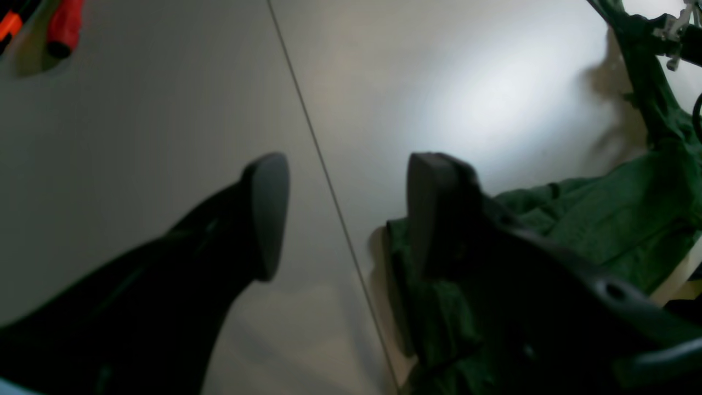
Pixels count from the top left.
How far would I have to move to get from the spot at 273,150 to the spot at 529,66 in a straight line (inches)? Just the number. 12.5
How far would I have to move to get from the spot at 427,115 to the spot at 550,88 in a straight line (inches)? Just the number. 7.4
How far would I have to move to get from the spot at 102,27 to the spot at 26,103 in a straight line (inches)? Just the number. 2.7
What is the depth value of the spot at 691,100 (inches)? Just the number. 18.3
What's the depth of the spot at 102,27 in this frame (inches)? Just the number. 7.8
Tell me the distance from the viewpoint to the spot at 427,115. (in inches) Just the number. 10.8
